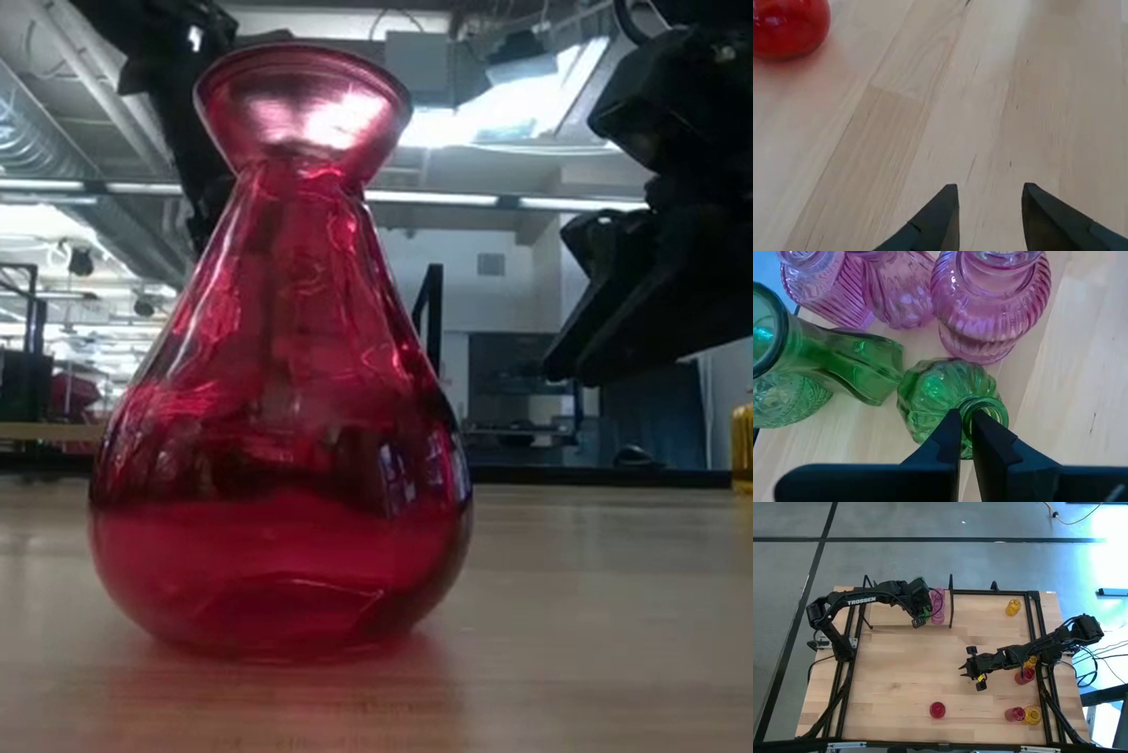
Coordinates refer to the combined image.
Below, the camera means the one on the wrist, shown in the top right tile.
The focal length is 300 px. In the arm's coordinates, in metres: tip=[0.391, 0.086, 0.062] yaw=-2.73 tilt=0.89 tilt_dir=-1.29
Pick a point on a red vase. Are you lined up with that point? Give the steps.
Red vase: at (762, 19)
Going straight down, the gripper lands at: (961, 241)
Error right in the picture: about -0.126 m
Error up in the picture: about 0.115 m
Picture right, in the arm's axes = (cos(yaw), sin(yaw)) = (cos(-2.73), sin(-2.73)) = (-0.916, -0.400)
Picture up, in the arm's axes = (-sin(yaw), cos(yaw)) = (0.400, -0.916)
Move = error right * picture right + error up * picture up = -0.126 * (-0.916, -0.400) + 0.115 * (0.400, -0.916) = (0.161, -0.055) m
Target = tip + move = (0.391, 0.086) + (0.161, -0.055) = (0.552, 0.031) m
Distance to move = sqrt(0.161^2 + (-0.055)^2) = 0.170 m
Lined up (within 0.02 m)? 0.170 >= 0.02, so no
